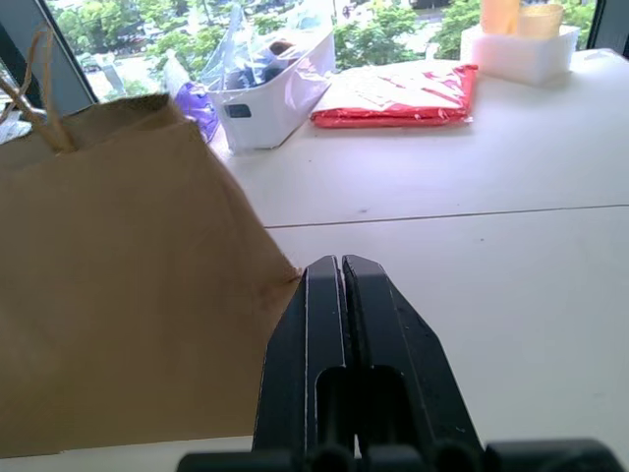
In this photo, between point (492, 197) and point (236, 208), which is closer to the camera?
point (236, 208)

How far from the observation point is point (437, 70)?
565mm

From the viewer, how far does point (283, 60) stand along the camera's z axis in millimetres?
503

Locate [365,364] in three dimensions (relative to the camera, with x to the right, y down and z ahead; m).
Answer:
(0.009, 0.021, 0.063)

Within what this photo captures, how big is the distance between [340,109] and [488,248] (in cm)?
29.9

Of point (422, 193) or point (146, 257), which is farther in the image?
point (422, 193)

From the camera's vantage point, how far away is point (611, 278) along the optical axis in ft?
0.872

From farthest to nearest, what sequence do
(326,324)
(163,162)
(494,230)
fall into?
1. (494,230)
2. (163,162)
3. (326,324)

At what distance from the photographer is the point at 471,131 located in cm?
44.9

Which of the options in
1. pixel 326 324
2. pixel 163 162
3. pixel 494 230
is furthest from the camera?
pixel 494 230

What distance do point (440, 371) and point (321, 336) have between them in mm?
20

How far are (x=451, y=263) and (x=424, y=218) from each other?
0.059 meters

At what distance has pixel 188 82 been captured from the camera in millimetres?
602

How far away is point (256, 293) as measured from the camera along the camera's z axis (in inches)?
6.15

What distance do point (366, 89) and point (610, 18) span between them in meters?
0.531

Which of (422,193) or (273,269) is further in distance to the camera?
(422,193)

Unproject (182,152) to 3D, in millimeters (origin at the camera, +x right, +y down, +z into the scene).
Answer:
(-45, -30, 138)

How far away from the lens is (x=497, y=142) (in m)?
0.423

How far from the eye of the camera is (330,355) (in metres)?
0.065

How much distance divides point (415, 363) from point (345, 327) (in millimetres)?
14

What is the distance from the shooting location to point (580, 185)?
0.345m

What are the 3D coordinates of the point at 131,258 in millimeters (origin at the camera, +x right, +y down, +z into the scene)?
(-70, 9, 151)

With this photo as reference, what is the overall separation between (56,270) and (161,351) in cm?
5.4
